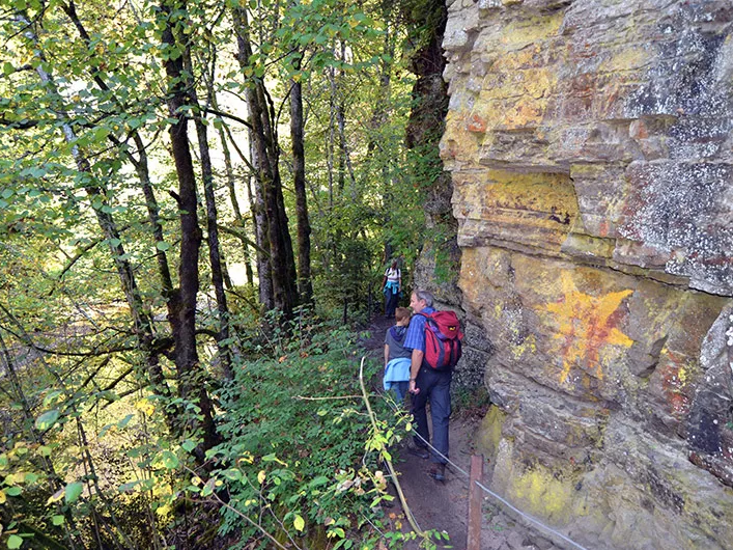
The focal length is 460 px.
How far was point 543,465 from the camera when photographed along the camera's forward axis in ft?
17.3

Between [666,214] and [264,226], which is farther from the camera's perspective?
[264,226]

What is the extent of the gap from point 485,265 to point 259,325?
5.02 m

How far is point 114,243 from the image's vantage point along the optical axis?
14.9ft

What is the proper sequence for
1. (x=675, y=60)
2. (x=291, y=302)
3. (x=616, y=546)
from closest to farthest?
(x=675, y=60)
(x=616, y=546)
(x=291, y=302)

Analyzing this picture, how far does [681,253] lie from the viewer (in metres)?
3.75

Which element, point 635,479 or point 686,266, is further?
point 635,479

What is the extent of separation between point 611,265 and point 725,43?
194 centimetres

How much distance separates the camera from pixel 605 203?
4.31 meters

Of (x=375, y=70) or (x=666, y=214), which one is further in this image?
(x=375, y=70)

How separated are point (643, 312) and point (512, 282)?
5.01ft

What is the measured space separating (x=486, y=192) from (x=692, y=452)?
339 centimetres

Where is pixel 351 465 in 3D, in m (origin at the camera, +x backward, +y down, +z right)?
(-5.59, 2.33, -0.18)

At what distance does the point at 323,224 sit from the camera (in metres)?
14.6

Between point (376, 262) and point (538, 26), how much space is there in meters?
12.2

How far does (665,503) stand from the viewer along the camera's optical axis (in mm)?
4120

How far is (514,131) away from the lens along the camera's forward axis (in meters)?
5.01

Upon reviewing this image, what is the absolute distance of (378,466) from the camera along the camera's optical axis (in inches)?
236

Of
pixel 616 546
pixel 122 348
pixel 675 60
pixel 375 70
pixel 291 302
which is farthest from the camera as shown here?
pixel 375 70

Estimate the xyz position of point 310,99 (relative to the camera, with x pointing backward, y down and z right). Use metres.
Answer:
(-14.33, -5.51, -1.76)

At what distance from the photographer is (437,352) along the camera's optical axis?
5759 millimetres

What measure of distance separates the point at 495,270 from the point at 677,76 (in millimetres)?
2783

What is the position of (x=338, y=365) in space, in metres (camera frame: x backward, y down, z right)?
(-6.88, 1.37, -0.42)
